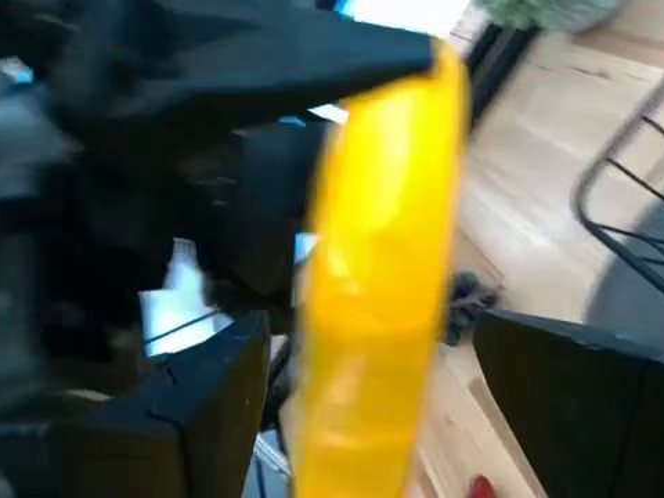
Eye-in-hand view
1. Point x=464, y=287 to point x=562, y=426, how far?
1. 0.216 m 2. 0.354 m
2
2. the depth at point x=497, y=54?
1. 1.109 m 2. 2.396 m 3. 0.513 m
3
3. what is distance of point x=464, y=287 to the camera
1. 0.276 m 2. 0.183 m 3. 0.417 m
3
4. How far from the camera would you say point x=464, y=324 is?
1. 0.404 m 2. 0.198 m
1
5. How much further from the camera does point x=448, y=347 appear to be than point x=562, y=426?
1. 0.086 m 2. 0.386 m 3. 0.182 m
2
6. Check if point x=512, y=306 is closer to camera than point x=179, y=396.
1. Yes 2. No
2
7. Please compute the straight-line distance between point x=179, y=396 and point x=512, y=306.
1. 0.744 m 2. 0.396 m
2
